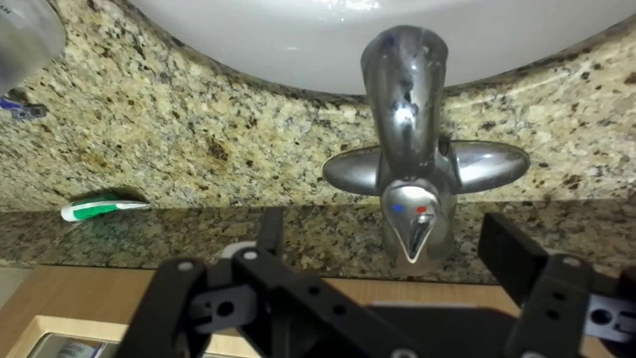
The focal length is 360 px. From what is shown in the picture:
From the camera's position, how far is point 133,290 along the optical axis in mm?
355

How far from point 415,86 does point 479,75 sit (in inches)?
4.17

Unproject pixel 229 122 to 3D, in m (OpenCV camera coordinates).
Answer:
(-0.076, -0.050, 0.315)

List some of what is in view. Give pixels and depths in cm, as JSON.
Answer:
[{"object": "chrome tap", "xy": [405, 110], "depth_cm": 18.1}]

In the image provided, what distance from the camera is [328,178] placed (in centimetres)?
33.1

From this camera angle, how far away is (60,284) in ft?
1.27

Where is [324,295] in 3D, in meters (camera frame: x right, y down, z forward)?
(0.002, 0.028, 0.090)

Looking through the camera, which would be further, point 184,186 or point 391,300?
point 184,186

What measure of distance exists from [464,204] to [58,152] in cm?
41.6

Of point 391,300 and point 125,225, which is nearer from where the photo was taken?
point 391,300

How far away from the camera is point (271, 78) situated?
0.967ft

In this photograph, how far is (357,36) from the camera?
263 millimetres

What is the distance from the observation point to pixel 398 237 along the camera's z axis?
0.23m

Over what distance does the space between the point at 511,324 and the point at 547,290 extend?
16mm

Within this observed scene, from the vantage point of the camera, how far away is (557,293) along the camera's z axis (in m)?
0.09

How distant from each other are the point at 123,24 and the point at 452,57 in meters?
0.24

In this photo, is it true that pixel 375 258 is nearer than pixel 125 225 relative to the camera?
Yes

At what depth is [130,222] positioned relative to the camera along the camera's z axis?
0.43 m
